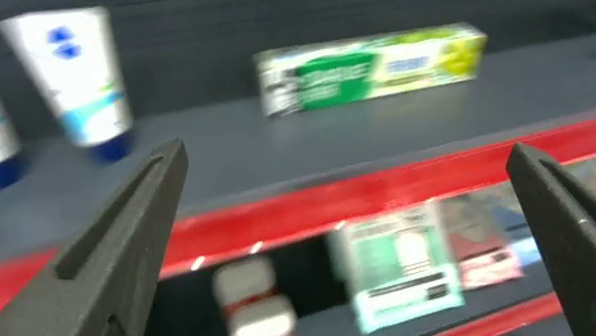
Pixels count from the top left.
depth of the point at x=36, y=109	47 cm.
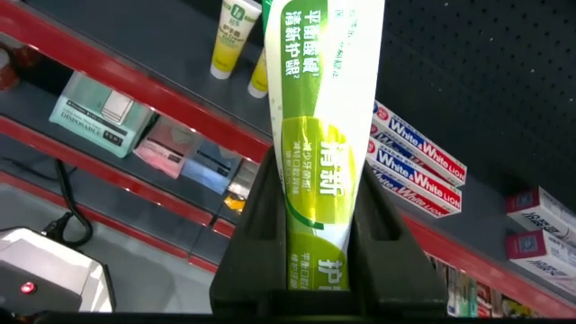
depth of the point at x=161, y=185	74 cm.
